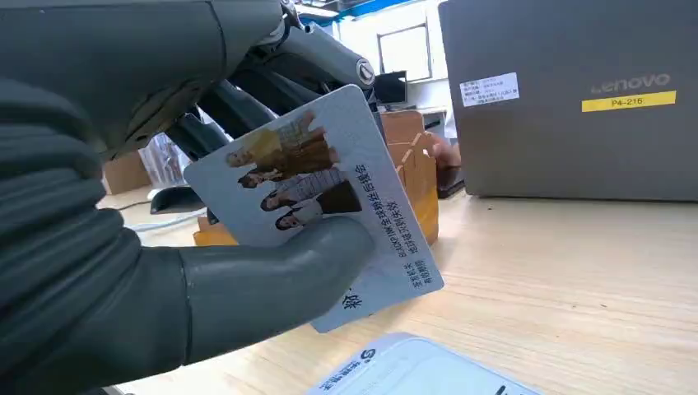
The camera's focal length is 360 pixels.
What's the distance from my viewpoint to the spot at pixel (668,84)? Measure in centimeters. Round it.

About 33 centimeters from the camera.

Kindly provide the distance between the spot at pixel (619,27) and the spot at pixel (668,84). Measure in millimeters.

approx 70 millimeters

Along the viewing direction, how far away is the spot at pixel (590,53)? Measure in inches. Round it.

14 inches, roughly.

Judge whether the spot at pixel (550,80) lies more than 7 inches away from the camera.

Yes.

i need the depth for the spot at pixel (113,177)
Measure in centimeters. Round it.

Approximately 97 centimeters.

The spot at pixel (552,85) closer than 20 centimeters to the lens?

No.

